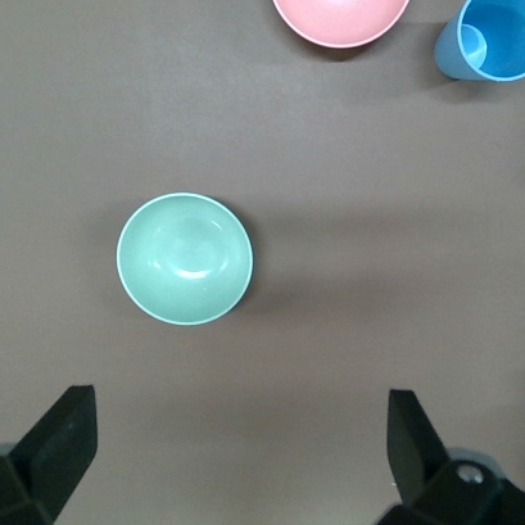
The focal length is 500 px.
Tell me how far the end effector's fingertips are from the green bowl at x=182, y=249. Round it. Say it as you would aloud.
=> thirty-nine centimetres
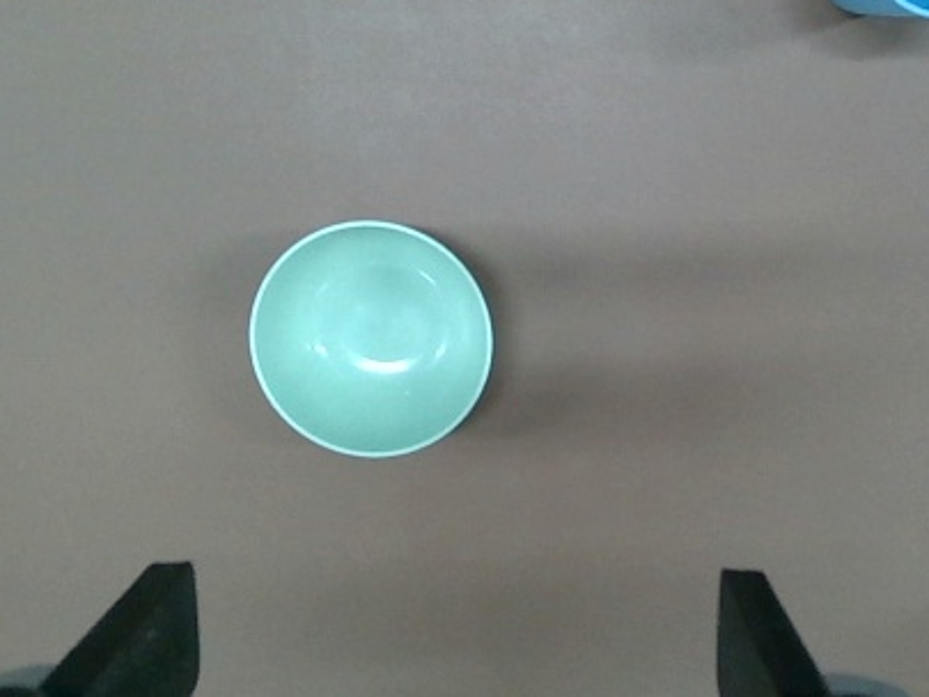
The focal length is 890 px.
Tell me how far the end effector's fingertips are from the green bowl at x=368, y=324. Round it. Say it as you would aloud.
=> thirty-nine centimetres
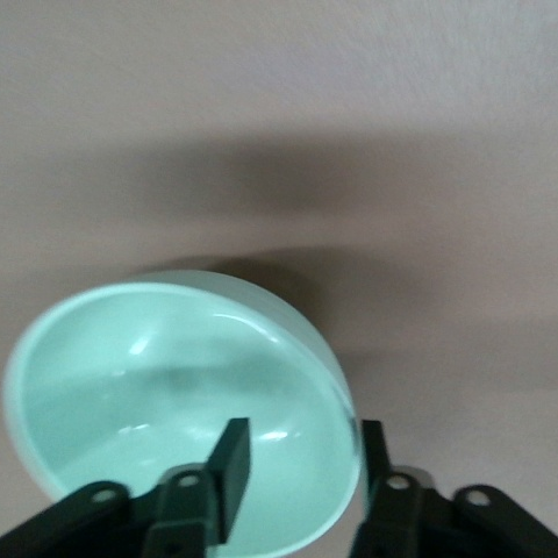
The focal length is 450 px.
Tell me how far the end effector's fingertips are from the green bowl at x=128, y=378. Round it. Say it as you would aloud.
=> eight centimetres
